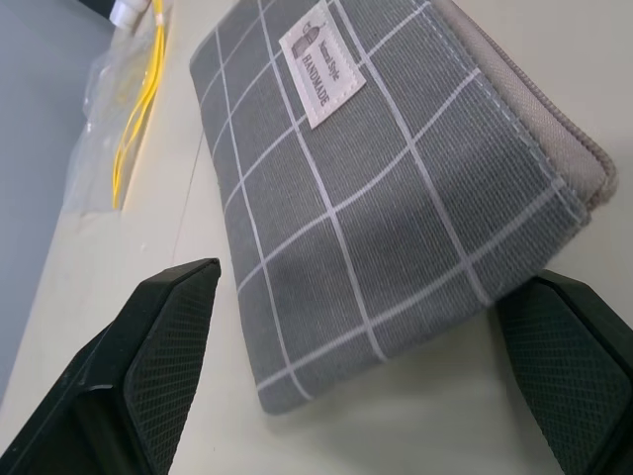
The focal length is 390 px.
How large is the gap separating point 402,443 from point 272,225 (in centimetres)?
7.6

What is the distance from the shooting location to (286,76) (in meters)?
0.145

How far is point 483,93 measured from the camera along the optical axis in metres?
0.083

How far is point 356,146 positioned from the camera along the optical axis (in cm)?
11.0

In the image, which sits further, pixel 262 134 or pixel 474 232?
pixel 262 134

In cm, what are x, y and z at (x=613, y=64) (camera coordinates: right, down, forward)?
(6.0, -3.5, 7.9)

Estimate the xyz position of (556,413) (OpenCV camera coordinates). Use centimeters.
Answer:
(4.3, 3.2, 7.0)

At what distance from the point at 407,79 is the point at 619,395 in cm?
8.1

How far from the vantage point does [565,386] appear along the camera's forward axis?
0.069 m

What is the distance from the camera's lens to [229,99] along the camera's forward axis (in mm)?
177

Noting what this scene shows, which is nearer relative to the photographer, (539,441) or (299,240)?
(539,441)

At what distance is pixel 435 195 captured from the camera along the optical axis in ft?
0.283

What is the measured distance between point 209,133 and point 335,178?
0.336ft

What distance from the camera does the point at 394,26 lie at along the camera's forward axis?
111 millimetres

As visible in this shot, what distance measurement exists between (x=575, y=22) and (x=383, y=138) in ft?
0.161

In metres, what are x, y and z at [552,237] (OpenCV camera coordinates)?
(0.043, 0.000, 0.070)

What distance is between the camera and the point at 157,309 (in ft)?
0.224

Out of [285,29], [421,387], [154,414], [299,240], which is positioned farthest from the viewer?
[285,29]

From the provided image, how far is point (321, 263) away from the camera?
111 millimetres

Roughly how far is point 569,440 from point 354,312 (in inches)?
1.98

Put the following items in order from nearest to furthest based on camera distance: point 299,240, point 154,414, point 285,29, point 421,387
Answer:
point 154,414
point 421,387
point 299,240
point 285,29

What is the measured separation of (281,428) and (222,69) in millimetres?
163

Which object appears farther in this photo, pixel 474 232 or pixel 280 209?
pixel 280 209
